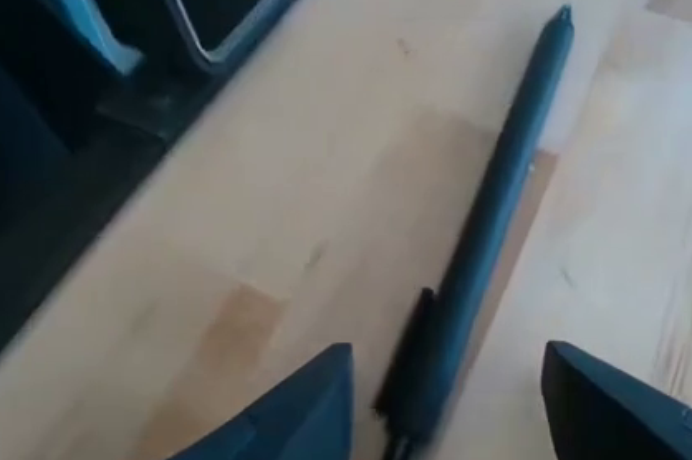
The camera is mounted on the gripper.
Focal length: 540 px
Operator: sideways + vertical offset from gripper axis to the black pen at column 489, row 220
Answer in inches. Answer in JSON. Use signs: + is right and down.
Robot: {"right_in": 0.4, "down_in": -0.8}
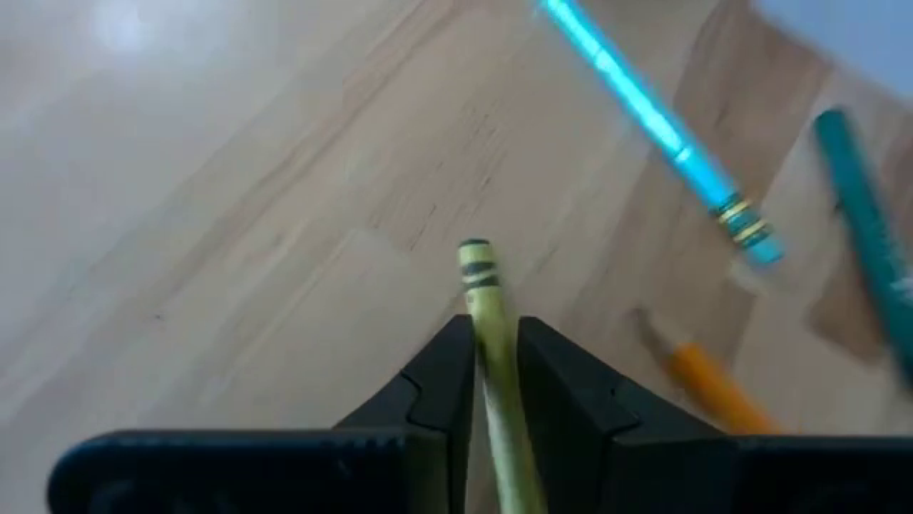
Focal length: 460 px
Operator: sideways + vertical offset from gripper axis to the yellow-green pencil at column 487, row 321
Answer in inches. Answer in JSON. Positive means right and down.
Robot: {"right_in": -0.1, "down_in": -0.2}
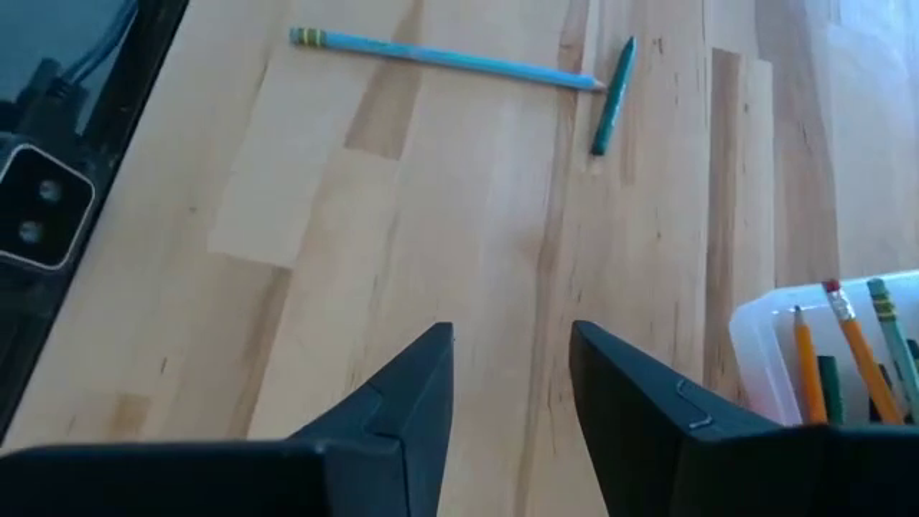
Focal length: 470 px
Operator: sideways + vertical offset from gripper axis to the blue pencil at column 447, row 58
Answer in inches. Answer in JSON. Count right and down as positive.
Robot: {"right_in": -0.9, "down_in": -2.8}
